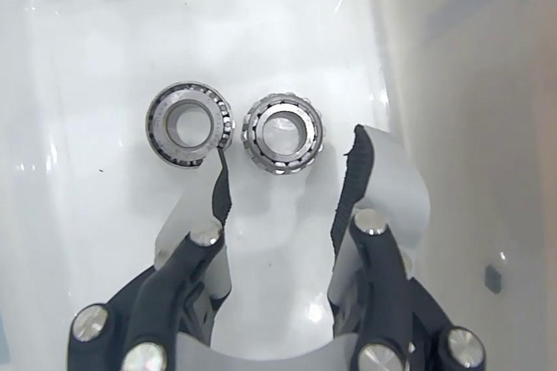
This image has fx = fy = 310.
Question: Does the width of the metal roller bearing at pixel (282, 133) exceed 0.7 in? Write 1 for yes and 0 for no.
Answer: 1

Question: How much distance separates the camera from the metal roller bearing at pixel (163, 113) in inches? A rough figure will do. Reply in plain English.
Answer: The photo places the metal roller bearing at pixel (163, 113) at a depth of 5 in.

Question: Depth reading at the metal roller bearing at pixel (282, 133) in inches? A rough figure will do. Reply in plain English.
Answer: In this image, the depth of the metal roller bearing at pixel (282, 133) is roughly 6 in.

